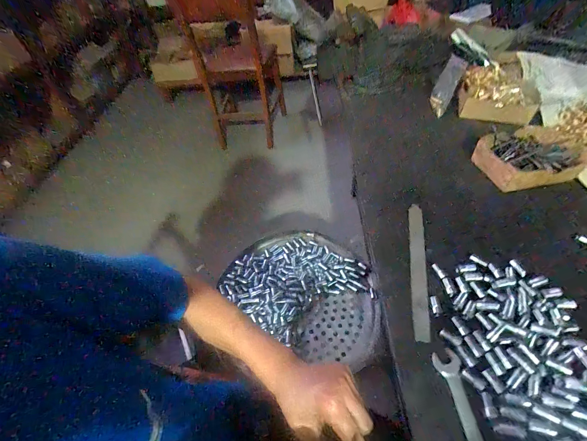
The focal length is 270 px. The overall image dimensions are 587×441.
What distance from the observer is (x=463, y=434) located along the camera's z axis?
1.036ft

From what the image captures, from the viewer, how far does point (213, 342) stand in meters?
0.340

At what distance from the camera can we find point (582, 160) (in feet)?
1.778

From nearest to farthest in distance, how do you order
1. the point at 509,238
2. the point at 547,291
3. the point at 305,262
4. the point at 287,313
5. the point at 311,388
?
1. the point at 311,388
2. the point at 547,291
3. the point at 509,238
4. the point at 287,313
5. the point at 305,262

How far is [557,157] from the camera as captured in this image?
1.760 feet

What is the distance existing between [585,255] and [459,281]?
22.2 cm

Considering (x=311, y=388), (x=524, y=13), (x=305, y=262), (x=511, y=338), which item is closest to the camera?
(x=311, y=388)

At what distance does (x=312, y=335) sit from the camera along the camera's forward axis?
0.605 metres

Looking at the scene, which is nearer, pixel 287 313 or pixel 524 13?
pixel 287 313

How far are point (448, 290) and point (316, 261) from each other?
1.114 feet

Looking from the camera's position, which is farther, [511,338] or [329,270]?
[329,270]

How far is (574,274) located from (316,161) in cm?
105.6

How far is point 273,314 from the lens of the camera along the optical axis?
626 mm

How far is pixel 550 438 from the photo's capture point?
0.978 ft

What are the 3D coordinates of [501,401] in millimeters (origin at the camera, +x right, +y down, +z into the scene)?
(247, 214, 324)

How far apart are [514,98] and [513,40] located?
0.650 m

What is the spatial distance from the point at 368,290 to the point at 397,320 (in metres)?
0.092

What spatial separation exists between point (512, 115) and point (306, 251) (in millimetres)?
613

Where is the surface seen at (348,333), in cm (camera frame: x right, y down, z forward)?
(12.1, 24.9, 60.2)

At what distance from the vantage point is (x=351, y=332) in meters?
0.603

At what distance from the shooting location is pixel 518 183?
53.4 centimetres

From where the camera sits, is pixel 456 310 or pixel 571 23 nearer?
pixel 456 310

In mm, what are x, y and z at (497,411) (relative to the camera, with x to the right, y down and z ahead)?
(239, 223, 319)
